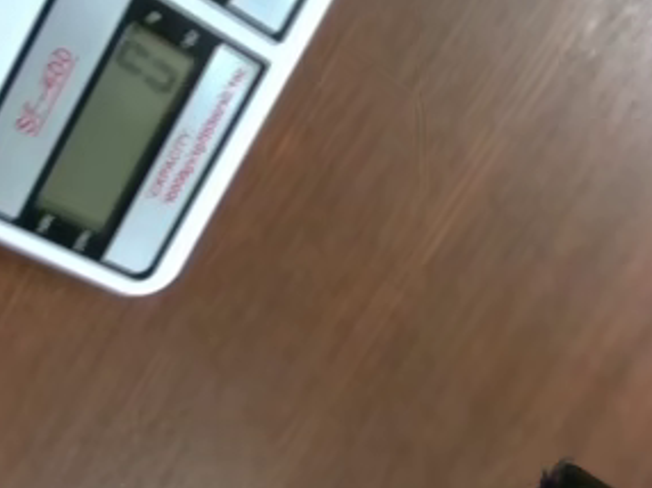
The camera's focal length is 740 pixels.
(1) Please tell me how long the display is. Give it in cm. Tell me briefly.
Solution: The span of the display along its longest direction is 5.2 cm.
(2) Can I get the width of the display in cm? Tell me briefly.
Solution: The physical width of the display comes out to 1.8 cm.
